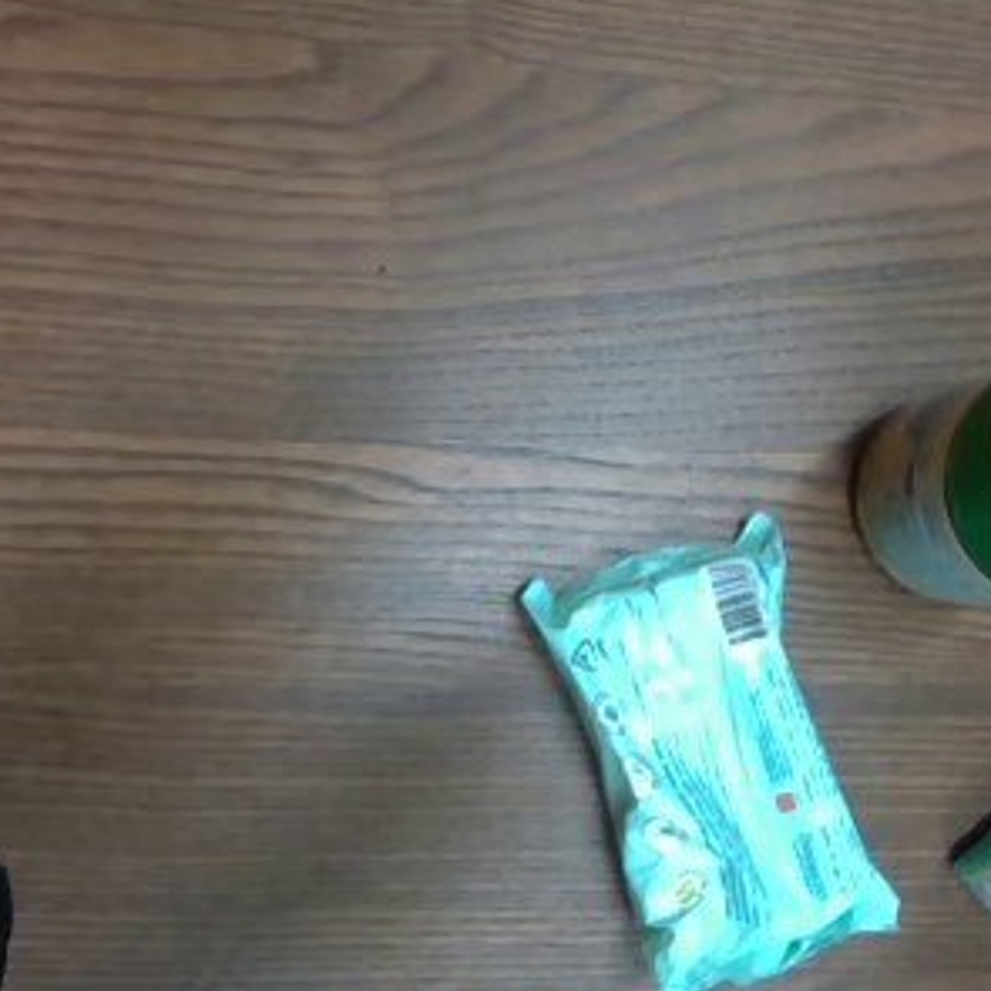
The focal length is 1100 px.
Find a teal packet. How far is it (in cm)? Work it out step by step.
Pixel: (754, 875)
Edges: (646, 556), (781, 971)
Apparent size = √((781 - 646)² + (971 - 556)²) = 436 px
Actual size ≈ 12.6 cm
Depth = focal length × actual size / apparent size = 1100 × 12.6 / 436 = 31.8 cm
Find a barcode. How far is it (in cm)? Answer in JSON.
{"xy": [730, 576], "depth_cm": 32.1}
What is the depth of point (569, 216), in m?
0.34
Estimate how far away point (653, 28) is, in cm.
35.2
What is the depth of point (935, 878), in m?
0.35
